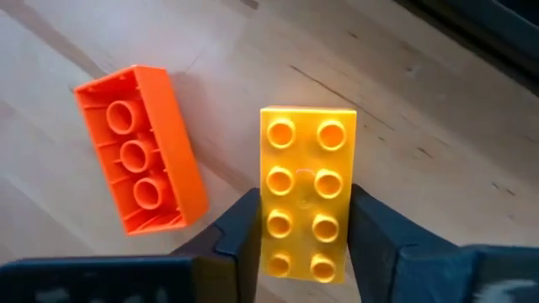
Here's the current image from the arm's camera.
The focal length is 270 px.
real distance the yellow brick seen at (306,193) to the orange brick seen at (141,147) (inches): 2.5
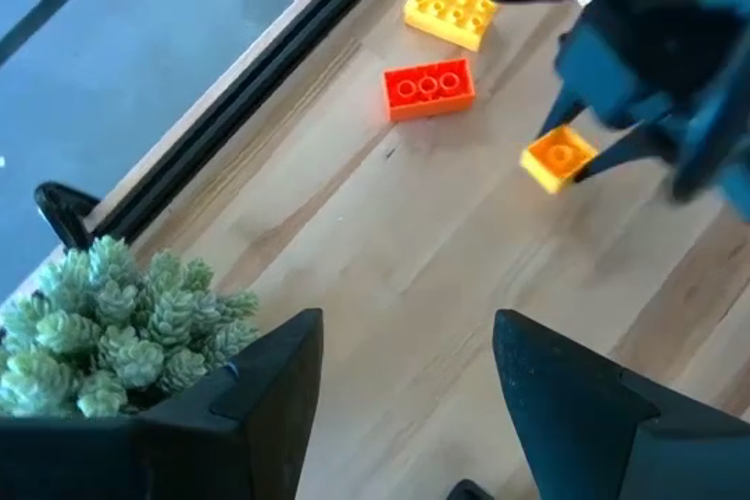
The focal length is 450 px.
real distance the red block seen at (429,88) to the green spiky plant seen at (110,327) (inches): 10.4
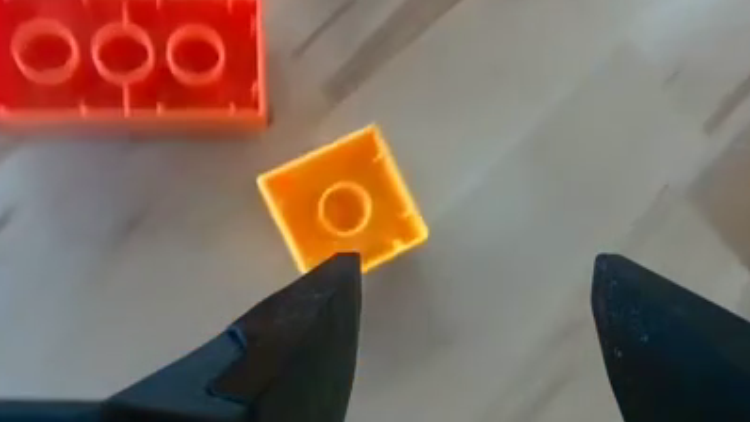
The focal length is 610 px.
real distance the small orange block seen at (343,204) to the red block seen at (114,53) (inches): 2.6
